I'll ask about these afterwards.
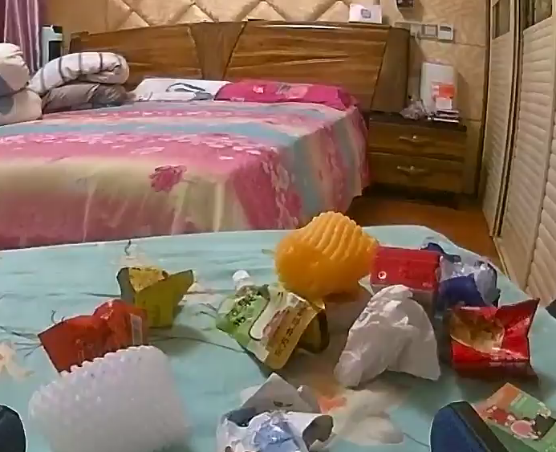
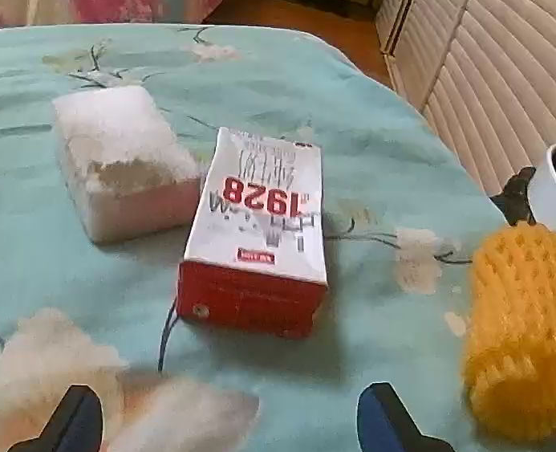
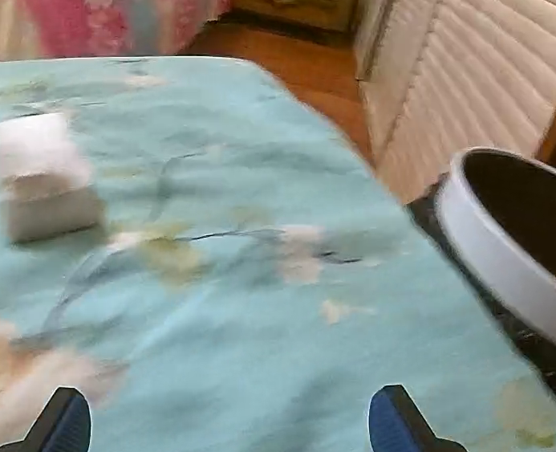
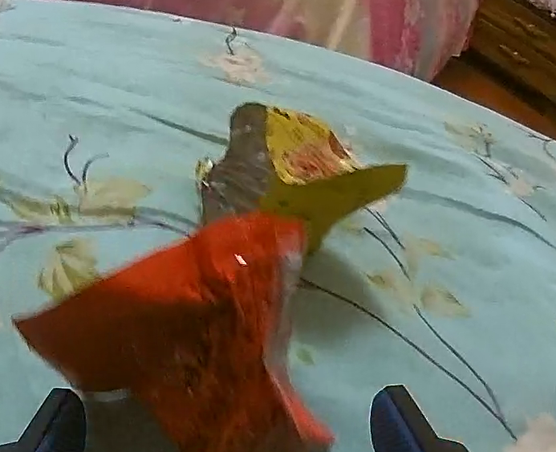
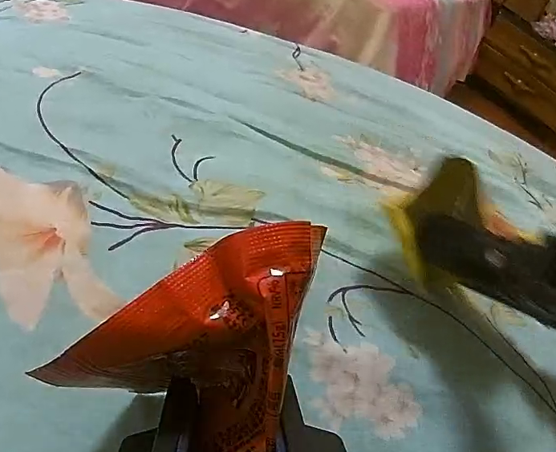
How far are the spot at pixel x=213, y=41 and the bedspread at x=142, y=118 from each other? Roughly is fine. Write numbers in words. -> Eleven centimetres.
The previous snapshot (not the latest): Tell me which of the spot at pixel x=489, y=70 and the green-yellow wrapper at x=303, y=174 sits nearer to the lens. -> The green-yellow wrapper at x=303, y=174.
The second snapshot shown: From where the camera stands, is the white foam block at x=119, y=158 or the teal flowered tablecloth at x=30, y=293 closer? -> The teal flowered tablecloth.
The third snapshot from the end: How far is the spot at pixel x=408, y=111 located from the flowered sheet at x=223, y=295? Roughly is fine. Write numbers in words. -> One hundred five centimetres.
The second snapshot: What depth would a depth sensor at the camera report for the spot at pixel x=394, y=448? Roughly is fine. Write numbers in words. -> Nine centimetres.
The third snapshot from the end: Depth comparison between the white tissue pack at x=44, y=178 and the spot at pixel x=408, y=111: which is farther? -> The spot at pixel x=408, y=111.
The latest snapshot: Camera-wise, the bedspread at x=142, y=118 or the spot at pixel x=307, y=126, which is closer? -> The bedspread at x=142, y=118.
